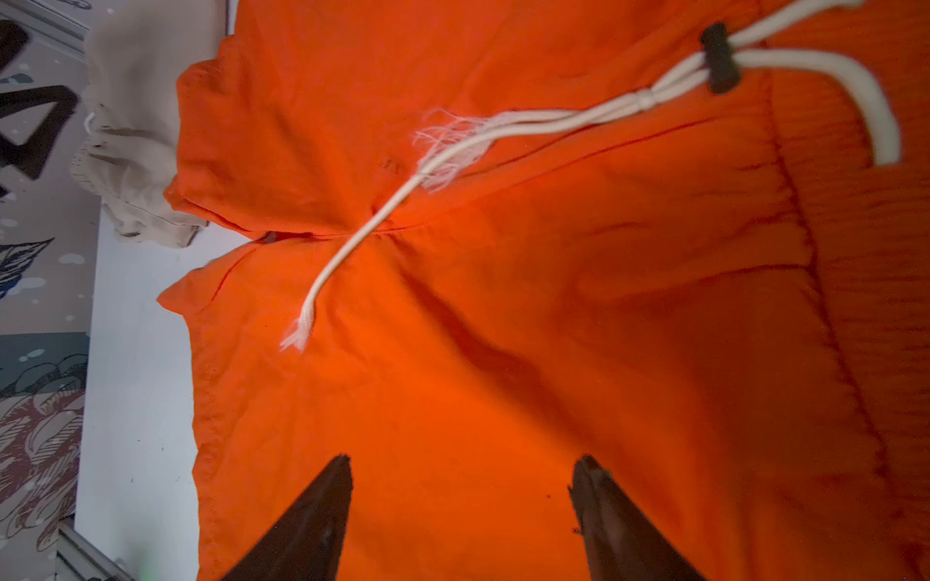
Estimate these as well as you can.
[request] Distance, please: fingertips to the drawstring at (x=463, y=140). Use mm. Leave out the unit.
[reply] 145
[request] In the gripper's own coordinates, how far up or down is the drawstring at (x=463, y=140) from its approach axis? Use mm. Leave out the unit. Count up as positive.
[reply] 74
